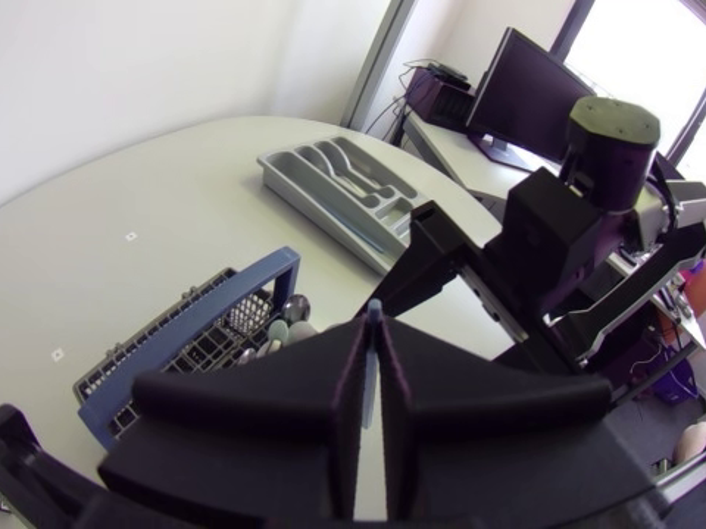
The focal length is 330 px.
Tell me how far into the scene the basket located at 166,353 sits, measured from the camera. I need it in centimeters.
I'd say 16.9 cm.
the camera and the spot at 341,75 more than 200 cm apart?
No
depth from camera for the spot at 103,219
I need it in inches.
The camera is 17.8 in from the spot at 103,219.
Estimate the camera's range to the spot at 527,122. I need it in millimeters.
The spot at 527,122 sits about 1192 mm away.
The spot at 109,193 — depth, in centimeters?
About 49.2 cm from the camera.
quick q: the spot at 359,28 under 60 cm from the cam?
No
